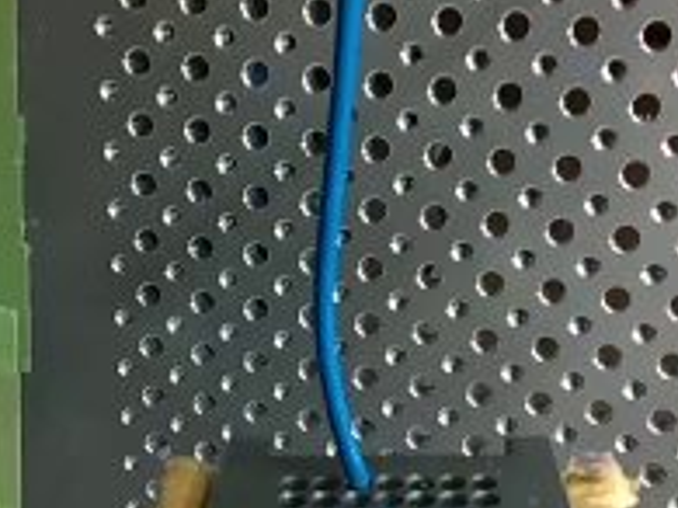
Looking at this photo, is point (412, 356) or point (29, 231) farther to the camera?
point (29, 231)

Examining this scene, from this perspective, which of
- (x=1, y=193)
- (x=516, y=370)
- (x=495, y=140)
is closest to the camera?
(x=495, y=140)

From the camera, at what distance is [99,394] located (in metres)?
0.387

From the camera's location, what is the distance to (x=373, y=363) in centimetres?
35.2

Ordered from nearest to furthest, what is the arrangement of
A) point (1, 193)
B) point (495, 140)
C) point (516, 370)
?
point (495, 140), point (516, 370), point (1, 193)

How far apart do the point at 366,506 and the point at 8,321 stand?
30.3cm

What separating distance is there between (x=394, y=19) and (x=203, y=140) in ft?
0.242

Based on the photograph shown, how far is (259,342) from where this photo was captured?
36.2cm

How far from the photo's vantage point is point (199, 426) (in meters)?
0.379

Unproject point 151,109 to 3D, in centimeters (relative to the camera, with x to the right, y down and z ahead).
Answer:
(-6.0, -4.6, 34.6)

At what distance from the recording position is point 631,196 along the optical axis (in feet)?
1.028

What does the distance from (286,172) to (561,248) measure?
0.300ft

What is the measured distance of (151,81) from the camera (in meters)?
0.343

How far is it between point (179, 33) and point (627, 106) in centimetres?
13.9

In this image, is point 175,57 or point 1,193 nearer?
point 175,57

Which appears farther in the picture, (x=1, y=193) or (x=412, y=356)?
(x=1, y=193)

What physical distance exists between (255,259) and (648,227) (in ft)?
0.422

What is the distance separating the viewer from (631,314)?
0.324 metres

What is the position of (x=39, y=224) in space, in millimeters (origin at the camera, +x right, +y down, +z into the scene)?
(-104, -10, 371)

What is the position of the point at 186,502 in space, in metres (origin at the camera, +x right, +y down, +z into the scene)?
(-0.017, 0.028, 0.118)

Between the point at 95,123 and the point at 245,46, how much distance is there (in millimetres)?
59

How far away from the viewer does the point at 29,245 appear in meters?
0.374

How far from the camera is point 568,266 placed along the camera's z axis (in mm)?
324
